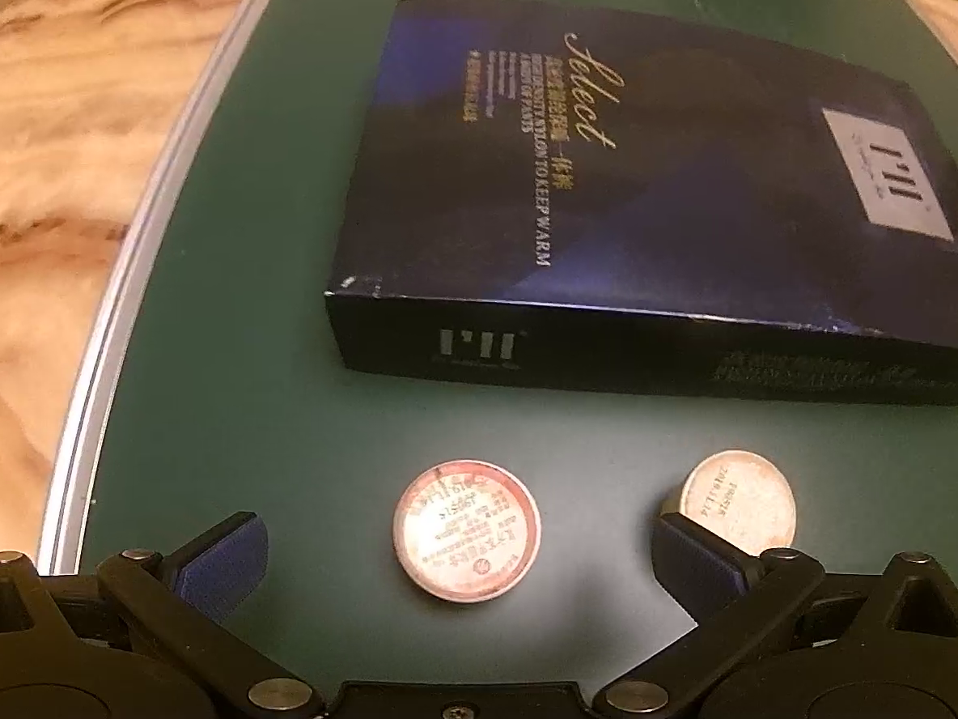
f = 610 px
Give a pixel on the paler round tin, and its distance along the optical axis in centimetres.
x=739, y=501, 16.2 cm
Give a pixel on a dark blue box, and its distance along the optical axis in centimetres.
x=654, y=200, 17.7 cm
